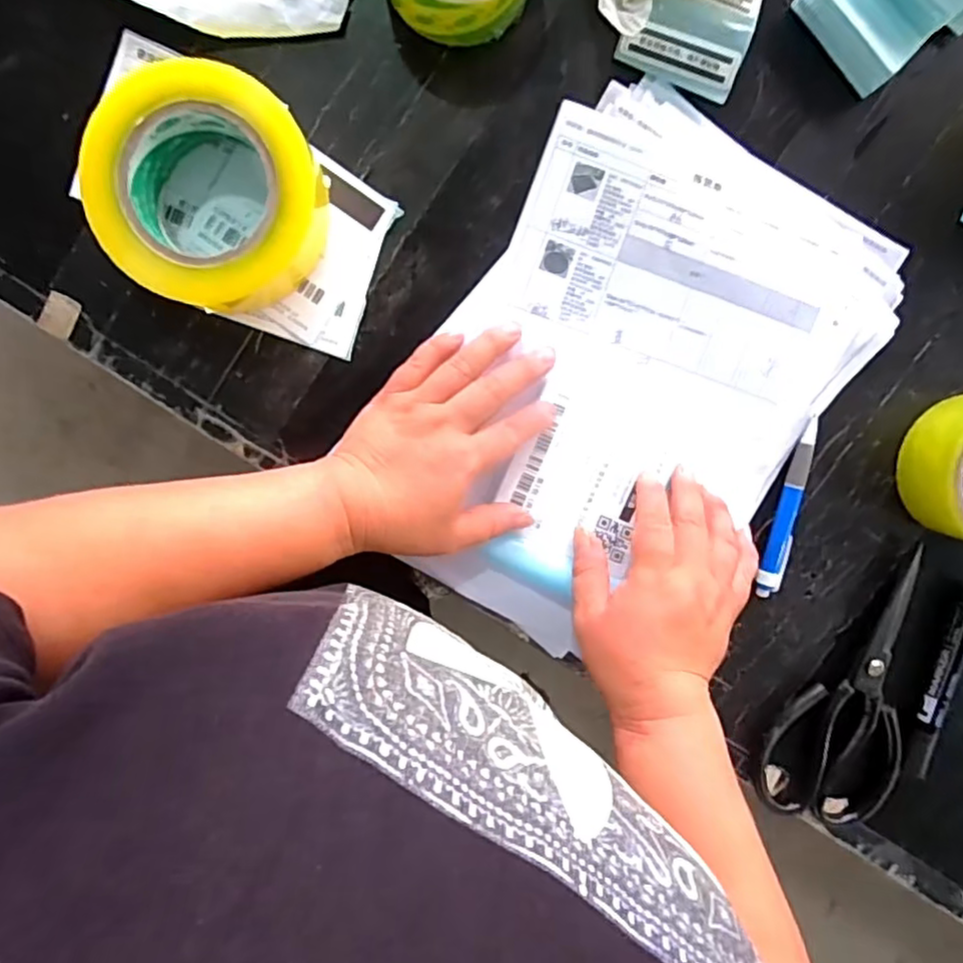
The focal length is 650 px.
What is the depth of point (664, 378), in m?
0.41
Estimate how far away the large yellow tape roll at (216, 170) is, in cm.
37.4
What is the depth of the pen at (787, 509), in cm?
43.9
